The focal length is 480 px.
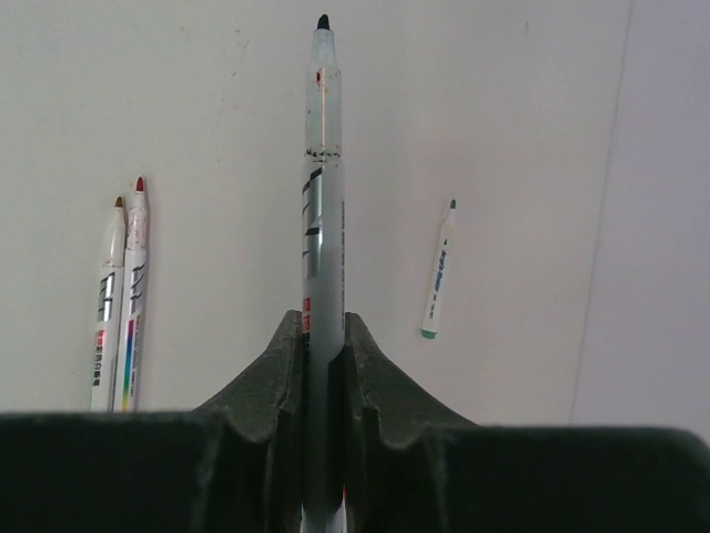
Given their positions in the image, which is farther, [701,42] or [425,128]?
[701,42]

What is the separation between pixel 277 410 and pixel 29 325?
19.8 centimetres

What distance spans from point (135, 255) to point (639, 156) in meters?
0.51

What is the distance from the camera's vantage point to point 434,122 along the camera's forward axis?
357 millimetres

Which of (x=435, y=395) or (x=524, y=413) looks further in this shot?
(x=524, y=413)

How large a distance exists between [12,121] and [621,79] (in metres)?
0.55

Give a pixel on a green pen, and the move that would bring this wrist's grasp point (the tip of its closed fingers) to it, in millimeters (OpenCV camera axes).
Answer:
(438, 272), offset (76, -12, 242)

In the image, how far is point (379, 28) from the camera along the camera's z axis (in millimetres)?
310

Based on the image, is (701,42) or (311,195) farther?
(701,42)

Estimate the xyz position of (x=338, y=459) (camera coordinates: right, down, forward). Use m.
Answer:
(-0.004, 0.042, 0.104)

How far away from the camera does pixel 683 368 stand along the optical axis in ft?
1.69

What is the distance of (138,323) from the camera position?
0.24 meters

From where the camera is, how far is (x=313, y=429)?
104mm

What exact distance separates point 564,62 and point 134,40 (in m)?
0.38

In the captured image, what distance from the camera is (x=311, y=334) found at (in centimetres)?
11.2

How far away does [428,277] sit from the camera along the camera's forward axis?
38.7 centimetres

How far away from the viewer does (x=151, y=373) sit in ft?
0.85

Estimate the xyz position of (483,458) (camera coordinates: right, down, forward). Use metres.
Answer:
(0.009, 0.013, 0.033)
